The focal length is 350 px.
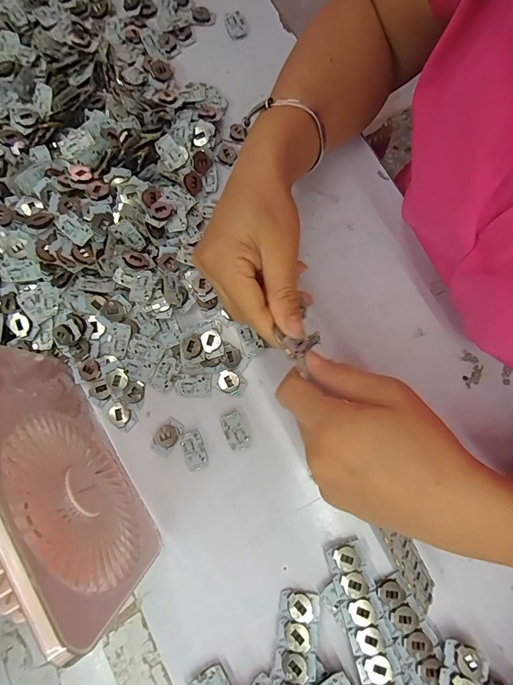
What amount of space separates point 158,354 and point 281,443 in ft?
0.425

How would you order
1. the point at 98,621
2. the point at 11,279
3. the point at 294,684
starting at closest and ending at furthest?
1. the point at 98,621
2. the point at 294,684
3. the point at 11,279

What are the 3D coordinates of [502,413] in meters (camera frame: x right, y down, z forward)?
(0.208, 0.060, 0.293)

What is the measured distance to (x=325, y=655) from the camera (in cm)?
25.9

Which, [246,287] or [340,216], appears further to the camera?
[340,216]

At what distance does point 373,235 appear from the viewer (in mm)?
324

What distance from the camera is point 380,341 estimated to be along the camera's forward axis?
0.305 m

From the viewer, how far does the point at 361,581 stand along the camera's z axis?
0.862 feet

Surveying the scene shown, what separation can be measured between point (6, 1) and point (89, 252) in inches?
12.12

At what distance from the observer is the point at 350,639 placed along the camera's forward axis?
0.840ft

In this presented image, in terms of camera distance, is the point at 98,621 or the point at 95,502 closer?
the point at 98,621

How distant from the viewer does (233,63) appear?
0.355 m

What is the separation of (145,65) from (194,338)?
0.274 metres

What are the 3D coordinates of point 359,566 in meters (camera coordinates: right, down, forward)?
(0.079, 0.172, 0.266)

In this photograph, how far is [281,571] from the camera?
274mm

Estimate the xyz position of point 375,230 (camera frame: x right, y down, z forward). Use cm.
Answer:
(11.1, -10.5, 32.4)

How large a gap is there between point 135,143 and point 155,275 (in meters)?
0.122

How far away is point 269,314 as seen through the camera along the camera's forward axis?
0.768 ft

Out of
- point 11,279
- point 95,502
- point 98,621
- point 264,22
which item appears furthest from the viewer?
point 264,22

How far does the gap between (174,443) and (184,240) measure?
176 mm

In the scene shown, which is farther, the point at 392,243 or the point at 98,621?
the point at 392,243

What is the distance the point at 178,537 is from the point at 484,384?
286 mm

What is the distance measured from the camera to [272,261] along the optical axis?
22.8 centimetres
